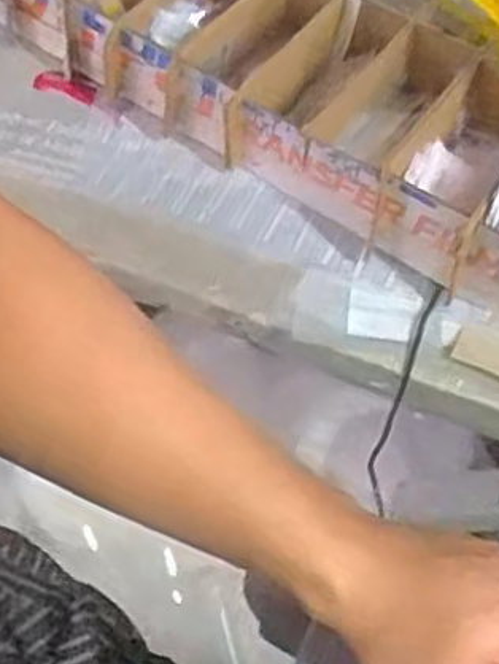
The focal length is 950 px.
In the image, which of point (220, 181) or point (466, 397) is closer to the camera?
point (466, 397)

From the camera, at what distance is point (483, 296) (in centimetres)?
67.7

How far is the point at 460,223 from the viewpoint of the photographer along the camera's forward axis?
2.112 ft

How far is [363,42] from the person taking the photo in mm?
764

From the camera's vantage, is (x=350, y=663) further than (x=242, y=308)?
No

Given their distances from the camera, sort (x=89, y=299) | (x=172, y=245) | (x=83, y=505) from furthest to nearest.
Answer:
(x=83, y=505) → (x=172, y=245) → (x=89, y=299)

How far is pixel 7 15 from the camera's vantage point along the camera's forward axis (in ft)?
2.76

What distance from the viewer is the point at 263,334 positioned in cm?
70.1

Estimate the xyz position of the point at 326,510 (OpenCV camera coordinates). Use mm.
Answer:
(33, 74, 417)

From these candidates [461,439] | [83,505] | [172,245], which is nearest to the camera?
[172,245]

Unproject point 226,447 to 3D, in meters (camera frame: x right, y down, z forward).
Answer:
(-0.009, 0.047, 0.407)

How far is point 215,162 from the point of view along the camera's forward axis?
2.530 ft

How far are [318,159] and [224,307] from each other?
0.13 metres

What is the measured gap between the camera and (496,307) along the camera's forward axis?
0.68 metres

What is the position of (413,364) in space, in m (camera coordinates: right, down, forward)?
(0.112, 0.021, 0.657)

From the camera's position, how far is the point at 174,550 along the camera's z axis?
110.5cm

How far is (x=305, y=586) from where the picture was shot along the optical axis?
0.41 meters

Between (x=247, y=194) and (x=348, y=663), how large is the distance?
418 mm

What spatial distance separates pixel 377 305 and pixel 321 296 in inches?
1.59

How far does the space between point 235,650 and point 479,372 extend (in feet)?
1.91

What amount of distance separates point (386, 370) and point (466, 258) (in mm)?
96

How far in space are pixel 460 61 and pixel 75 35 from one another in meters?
0.33

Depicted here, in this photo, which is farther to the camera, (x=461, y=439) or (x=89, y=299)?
(x=461, y=439)
